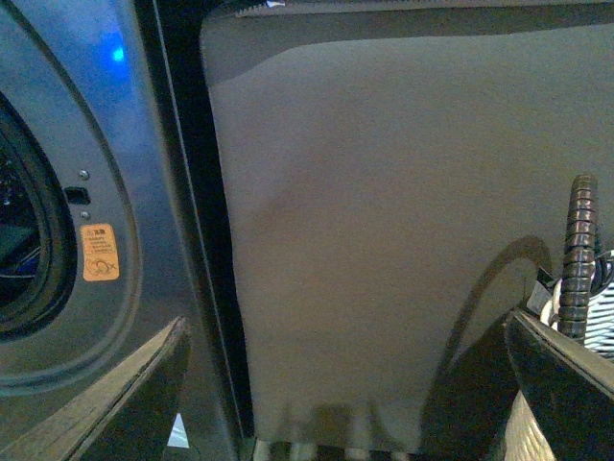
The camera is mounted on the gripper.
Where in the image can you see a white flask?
There isn't a white flask in this view.
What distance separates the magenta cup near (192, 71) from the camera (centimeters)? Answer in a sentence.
There isn't a magenta cup in this view.
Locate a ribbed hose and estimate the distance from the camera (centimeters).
(578, 250), 19.1 cm
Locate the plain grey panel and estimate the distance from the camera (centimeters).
(384, 241), 33.9 cm
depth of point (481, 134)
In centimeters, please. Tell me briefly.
28.3 cm, roughly.
